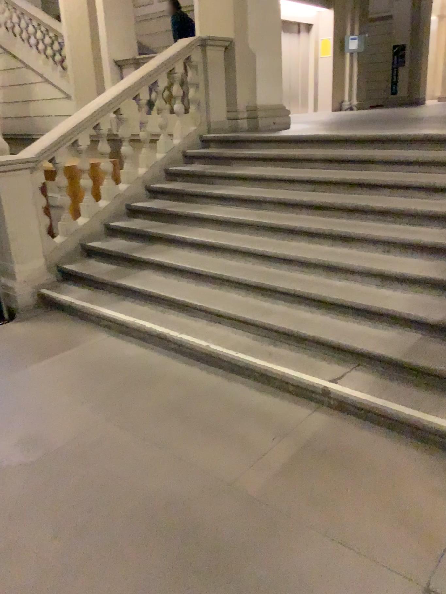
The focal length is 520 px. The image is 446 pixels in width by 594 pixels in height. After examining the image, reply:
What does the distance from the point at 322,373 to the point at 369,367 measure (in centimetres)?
27

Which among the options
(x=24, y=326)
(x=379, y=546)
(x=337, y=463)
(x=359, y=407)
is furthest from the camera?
(x=24, y=326)

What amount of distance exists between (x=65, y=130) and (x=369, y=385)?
364 centimetres

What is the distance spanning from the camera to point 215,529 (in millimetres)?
2141

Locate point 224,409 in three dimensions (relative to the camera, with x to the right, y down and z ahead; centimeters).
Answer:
(1, 64, 298)

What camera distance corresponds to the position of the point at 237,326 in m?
3.75

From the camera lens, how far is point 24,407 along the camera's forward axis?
3097mm

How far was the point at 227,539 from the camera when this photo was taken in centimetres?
209

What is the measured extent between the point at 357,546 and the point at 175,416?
1.22 meters

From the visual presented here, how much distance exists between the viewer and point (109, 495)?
2362mm

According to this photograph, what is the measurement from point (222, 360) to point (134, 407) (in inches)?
27.2

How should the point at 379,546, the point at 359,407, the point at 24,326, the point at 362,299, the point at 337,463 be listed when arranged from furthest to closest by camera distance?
the point at 24,326
the point at 362,299
the point at 359,407
the point at 337,463
the point at 379,546

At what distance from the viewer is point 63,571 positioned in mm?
1988

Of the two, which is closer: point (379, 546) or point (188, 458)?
point (379, 546)

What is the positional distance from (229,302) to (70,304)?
58.3 inches

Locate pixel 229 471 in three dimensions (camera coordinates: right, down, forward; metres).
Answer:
(0.03, 0.82, 2.47)

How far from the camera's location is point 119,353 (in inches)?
147

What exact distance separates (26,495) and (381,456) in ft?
5.49

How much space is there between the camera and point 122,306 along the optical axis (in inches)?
163

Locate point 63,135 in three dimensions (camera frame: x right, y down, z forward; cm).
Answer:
(-149, -151, 483)

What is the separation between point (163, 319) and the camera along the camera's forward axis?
3892 millimetres

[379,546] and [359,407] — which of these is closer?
[379,546]

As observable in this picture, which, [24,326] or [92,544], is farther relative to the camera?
[24,326]
